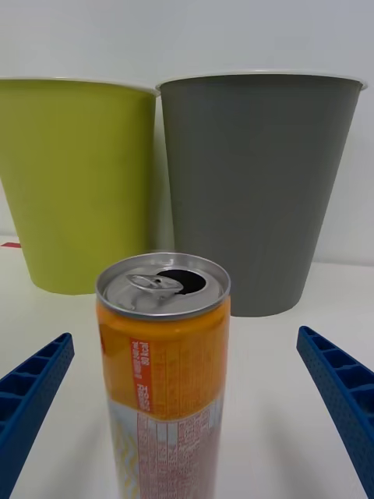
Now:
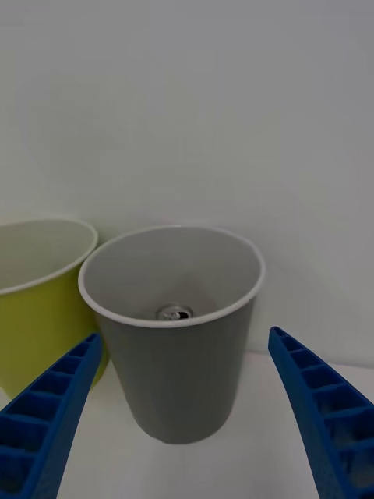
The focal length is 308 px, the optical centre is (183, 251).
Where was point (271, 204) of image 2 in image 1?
[345, 61]
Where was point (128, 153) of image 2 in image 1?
[195, 7]
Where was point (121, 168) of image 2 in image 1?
[185, 26]
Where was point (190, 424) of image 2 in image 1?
[268, 281]
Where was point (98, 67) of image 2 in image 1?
out of view
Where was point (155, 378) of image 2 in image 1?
[245, 188]
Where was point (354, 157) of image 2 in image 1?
out of view
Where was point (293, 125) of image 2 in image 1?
out of view
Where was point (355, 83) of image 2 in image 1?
out of view
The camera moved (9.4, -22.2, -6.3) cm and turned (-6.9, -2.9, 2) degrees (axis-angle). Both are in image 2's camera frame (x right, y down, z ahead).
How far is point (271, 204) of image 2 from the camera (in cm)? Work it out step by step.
In image 1: (345, 61)
Lens distortion: too large to triangulate
Estimated depth ≈ 39.2 cm
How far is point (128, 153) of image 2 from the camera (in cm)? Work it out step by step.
In image 1: (195, 7)
Lens distortion: too large to triangulate
Estimated depth ≈ 40.3 cm
